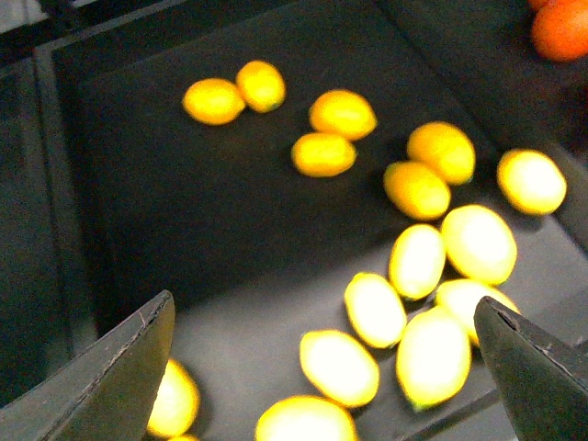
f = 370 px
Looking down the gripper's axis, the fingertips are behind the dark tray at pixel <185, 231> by 34 centimeters.
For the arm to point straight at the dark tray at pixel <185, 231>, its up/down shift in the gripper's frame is 18 centimeters down.
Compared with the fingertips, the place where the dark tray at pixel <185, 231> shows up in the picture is higher.
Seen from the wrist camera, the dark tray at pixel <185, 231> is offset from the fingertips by 15 centimeters to the left.
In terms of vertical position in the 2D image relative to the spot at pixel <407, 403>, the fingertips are further up.
